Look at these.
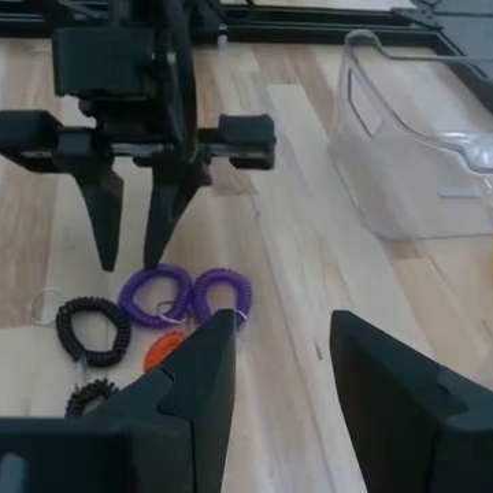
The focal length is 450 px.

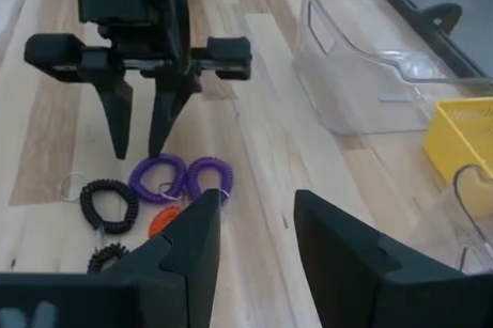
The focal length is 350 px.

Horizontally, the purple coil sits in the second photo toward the left.
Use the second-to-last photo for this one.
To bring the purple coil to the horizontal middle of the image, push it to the right.
